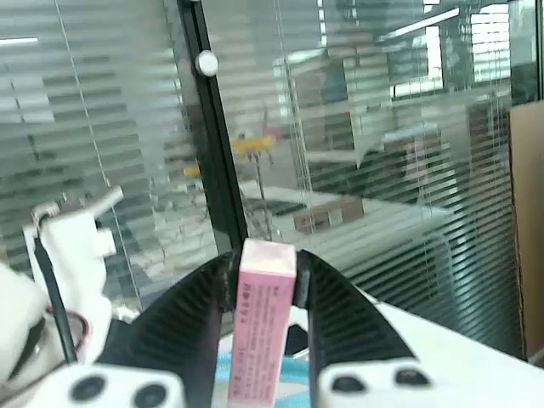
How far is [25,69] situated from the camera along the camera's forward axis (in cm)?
48.4

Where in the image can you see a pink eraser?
[260,327]

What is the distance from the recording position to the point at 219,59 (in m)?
0.59

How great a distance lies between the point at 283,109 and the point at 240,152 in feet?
0.36

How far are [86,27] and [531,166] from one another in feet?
3.35

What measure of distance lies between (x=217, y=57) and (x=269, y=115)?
123mm

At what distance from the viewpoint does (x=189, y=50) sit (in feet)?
1.84

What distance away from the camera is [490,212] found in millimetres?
955

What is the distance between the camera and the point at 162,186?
59.2 centimetres

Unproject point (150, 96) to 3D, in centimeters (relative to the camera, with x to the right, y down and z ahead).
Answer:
(-18.8, -15.6, 55.6)

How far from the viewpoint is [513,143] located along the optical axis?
935 mm

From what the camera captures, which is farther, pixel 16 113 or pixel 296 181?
pixel 296 181

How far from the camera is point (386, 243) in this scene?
82.9 cm

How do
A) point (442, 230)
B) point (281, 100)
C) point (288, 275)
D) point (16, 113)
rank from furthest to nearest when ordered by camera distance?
point (442, 230)
point (281, 100)
point (16, 113)
point (288, 275)

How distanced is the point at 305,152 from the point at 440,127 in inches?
13.76

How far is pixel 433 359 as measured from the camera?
494 mm

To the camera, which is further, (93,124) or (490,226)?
(490,226)

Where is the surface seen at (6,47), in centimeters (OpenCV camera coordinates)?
(-34.0, -19.5, 47.1)
